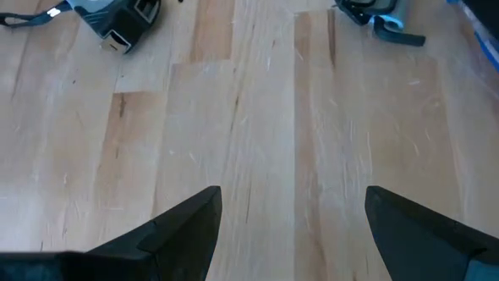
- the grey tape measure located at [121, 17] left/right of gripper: left
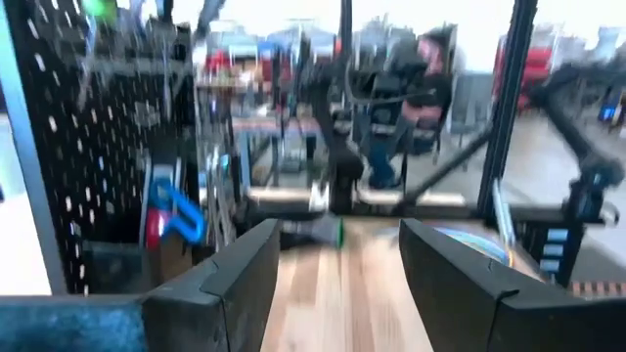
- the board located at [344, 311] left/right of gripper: right
